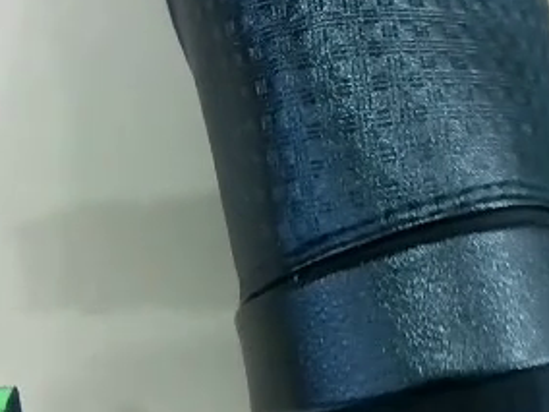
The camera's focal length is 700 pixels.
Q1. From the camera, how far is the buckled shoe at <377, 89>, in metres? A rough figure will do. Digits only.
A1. 0.12

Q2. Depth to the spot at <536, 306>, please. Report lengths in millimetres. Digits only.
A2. 106

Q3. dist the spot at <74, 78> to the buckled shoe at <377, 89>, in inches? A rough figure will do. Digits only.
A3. 3

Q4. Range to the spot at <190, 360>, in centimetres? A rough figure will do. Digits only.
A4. 21

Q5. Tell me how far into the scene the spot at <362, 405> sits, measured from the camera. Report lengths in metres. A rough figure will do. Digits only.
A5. 0.11

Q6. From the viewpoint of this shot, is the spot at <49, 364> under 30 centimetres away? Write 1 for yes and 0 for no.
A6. 1

